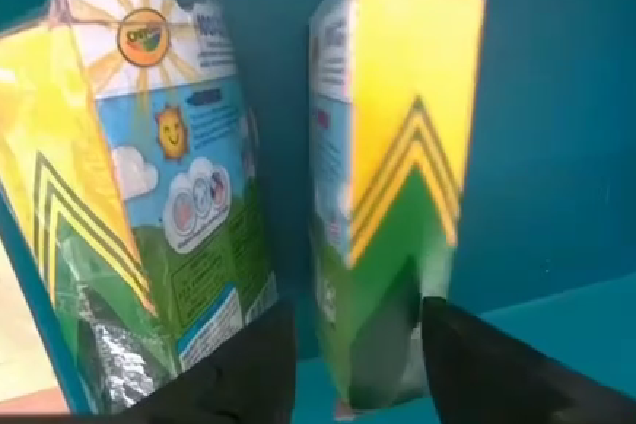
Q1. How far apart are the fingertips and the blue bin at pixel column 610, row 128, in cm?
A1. I estimate 15.9 cm.

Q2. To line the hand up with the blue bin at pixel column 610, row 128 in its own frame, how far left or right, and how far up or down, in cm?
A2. Move 11.3 cm to the right and 2.9 cm up.

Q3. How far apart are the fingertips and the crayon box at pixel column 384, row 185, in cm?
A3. I estimate 3.2 cm.

